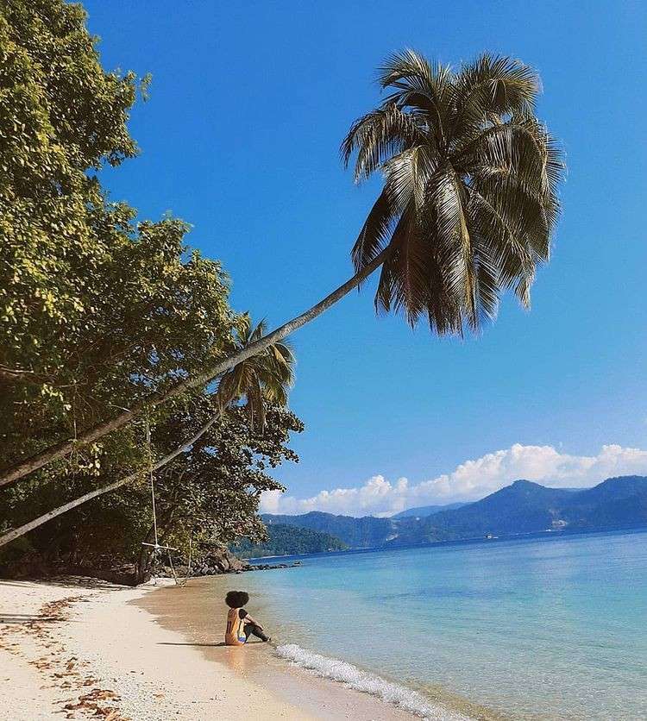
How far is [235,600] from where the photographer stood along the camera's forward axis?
436 inches

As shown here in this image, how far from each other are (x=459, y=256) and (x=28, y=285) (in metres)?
7.56

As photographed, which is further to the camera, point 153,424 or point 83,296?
point 153,424

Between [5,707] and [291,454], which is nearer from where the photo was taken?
[5,707]

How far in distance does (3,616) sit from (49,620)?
114 cm

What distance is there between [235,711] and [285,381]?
21.2 m

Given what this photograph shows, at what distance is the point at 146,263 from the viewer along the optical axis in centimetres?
935

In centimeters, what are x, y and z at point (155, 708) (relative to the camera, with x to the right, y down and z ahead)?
(-176, 366, 604)

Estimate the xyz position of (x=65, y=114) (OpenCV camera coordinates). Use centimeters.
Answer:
(-460, -440, 1029)

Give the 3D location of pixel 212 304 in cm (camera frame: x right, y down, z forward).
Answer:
(-187, -94, 970)

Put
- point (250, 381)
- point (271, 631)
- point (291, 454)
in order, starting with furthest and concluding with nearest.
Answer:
point (291, 454) → point (250, 381) → point (271, 631)

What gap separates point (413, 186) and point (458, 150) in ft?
8.56

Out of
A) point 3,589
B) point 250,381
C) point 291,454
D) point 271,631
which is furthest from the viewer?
point 291,454

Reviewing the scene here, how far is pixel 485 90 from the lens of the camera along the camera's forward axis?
12359mm

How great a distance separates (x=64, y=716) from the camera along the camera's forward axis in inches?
210

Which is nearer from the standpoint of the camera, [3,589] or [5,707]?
[5,707]

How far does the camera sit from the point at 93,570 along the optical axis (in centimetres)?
3209

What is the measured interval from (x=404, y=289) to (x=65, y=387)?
21.8 feet

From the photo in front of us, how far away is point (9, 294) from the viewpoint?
22.4ft

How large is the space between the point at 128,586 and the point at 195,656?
77.8ft

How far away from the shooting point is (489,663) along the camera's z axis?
10.2 metres

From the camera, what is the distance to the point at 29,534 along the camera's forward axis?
30406mm

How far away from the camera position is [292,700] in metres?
7.13
